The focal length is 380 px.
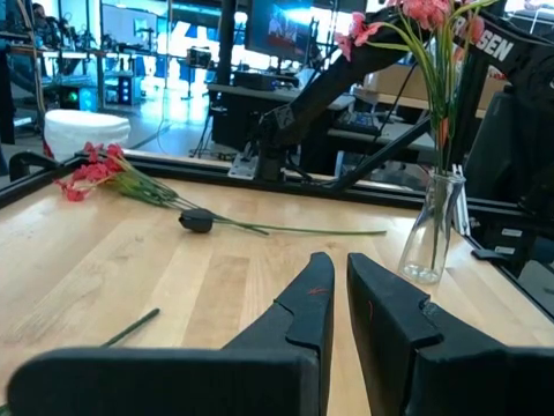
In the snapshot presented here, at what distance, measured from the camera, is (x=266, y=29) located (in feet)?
4.213

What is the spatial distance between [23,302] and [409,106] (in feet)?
7.358

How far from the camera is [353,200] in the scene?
773 mm

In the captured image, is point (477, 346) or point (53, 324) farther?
point (53, 324)

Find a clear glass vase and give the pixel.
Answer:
(433, 231)

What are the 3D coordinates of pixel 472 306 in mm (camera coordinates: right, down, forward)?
(247, 125, 451)

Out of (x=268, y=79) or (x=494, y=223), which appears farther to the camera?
(x=268, y=79)

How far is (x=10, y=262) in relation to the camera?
43.1 centimetres

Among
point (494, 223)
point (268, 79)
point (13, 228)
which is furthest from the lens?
point (268, 79)

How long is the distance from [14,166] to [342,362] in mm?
654

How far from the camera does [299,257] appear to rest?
0.519m

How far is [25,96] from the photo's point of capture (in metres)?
3.926

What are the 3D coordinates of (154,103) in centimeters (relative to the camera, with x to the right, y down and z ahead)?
(-143.6, -123.0, 452.3)

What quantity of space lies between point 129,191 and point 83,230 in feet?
0.446

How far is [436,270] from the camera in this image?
0.491m

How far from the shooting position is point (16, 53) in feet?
12.181

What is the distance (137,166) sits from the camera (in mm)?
776

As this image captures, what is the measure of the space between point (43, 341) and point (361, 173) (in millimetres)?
601
